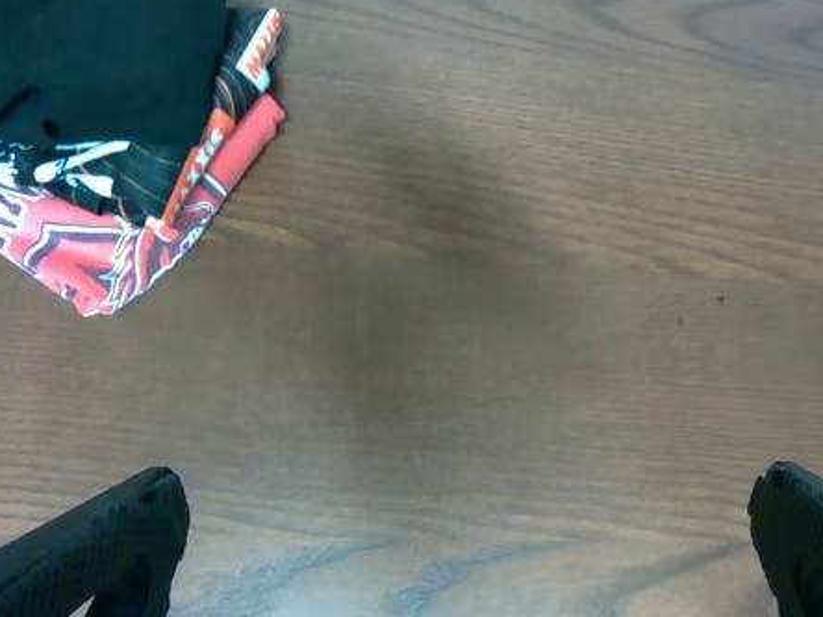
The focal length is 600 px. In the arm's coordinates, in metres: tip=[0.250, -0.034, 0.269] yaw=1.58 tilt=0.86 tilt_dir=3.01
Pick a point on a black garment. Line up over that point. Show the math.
Black garment: at (49, 45)
Where the gripper would land: (393, 525)
Gap right in the image ≈ -0.198 m
Gap up in the image ≈ 0.232 m
Image right, in the arm's axes = (cos(yaw), sin(yaw)) = (cos(1.58), sin(1.58)) = (-0.009, 1.000)
Image up, in the arm's axes = (-sin(yaw), cos(yaw)) = (-1.000, -0.009)
Move = gap right * image right + gap up * image up = -0.198 * (-0.009, 1.000) + 0.232 * (-1.000, -0.009) = (-0.230, -0.200) m
New position = tip + move = (0.250, -0.034) + (-0.230, -0.200) = (0.020, -0.234) m
Length of the move = sqrt((-0.230)^2 + (-0.200)^2) = 0.305 m
Lined up before moving (within 0.02 m)? 0.305 >= 0.02, so no
